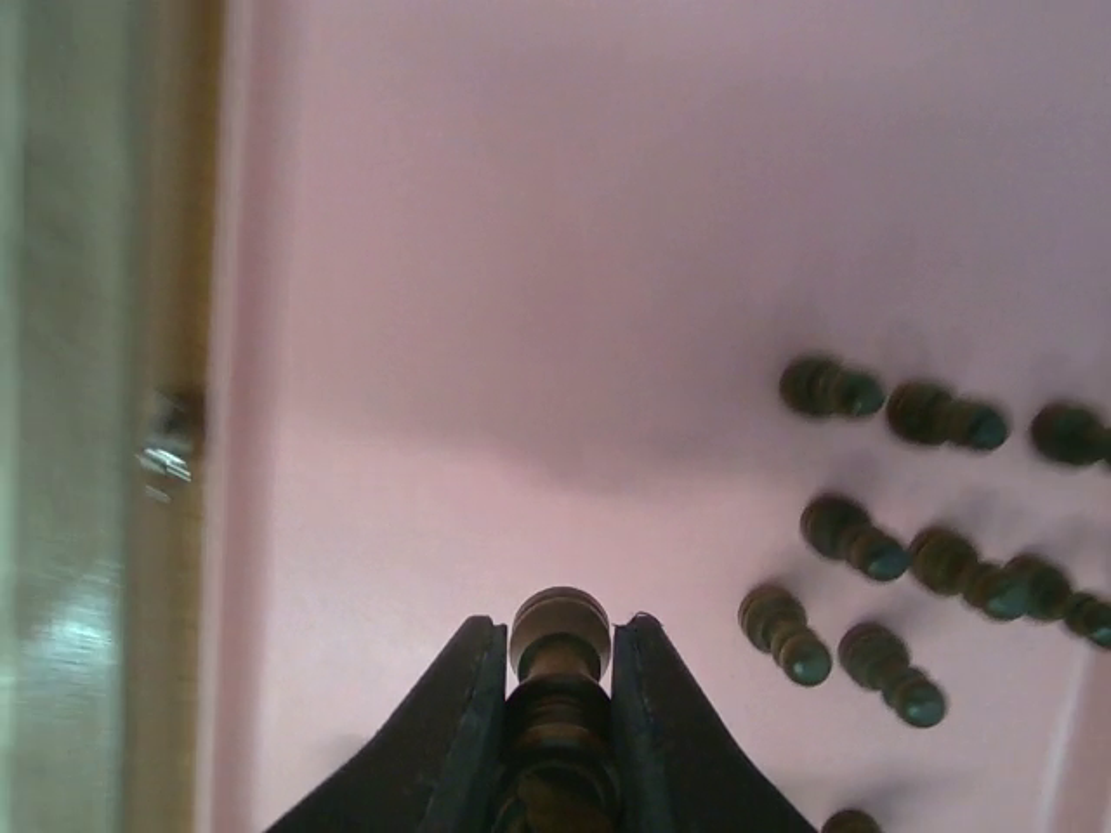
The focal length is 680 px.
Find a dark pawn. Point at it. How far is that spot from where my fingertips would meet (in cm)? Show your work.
Where the fingertips would meet: pixel (563, 656), depth ≈ 9.5 cm
Dark pawn: pixel (773, 616), depth ≈ 15.7 cm
Ahead = object depth - fingertip depth = 15.7 - 9.5 = 6.2 cm
Right of the fingertips ≈ 4.9 cm
Down from the fingertips ≈ 1.3 cm
Distance = √(ahead² + right² + down²) = √(6.2² + 4.9² + 1.3²) = 8.0 cm
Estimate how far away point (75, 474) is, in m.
0.14
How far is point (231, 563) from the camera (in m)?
0.15
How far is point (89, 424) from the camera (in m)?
0.14
